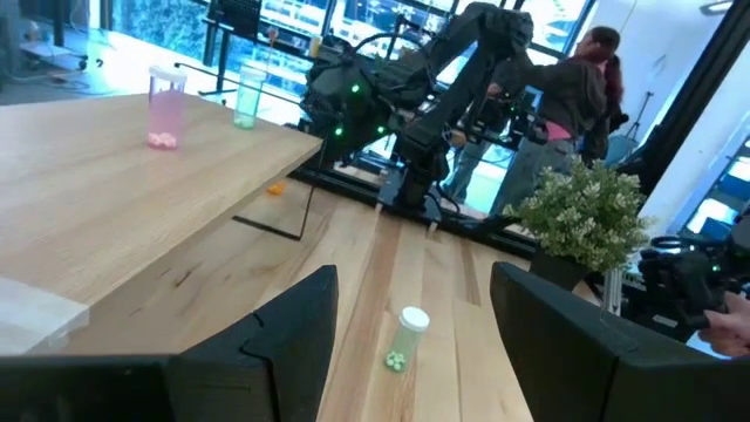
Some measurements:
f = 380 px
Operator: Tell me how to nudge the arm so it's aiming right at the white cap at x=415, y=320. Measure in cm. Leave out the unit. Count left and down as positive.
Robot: -2, 16
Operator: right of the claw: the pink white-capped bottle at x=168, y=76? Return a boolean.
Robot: false
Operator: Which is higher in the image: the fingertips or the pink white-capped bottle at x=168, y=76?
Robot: the pink white-capped bottle at x=168, y=76
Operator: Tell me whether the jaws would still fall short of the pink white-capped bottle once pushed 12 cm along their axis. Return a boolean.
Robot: true
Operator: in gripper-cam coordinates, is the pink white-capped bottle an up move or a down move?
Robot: up
